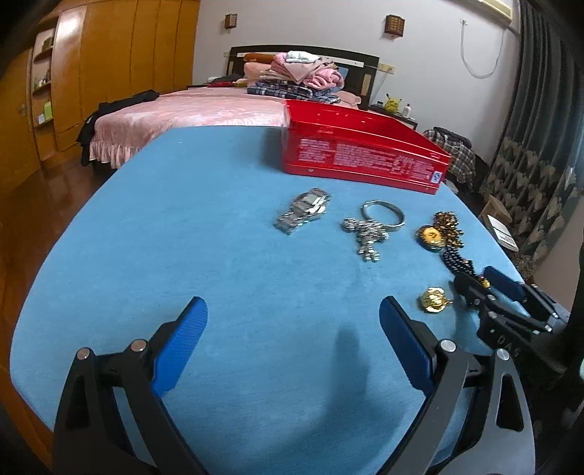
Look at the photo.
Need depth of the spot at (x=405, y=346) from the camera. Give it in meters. about 0.077 meters
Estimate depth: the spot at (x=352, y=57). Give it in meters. about 1.734 meters
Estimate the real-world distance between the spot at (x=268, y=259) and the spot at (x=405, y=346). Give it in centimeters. about 11.1 centimeters
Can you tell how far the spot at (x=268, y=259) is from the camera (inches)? about 6.4 inches
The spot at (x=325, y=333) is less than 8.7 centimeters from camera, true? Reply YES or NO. NO
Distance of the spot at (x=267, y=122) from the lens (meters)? about 0.807 meters
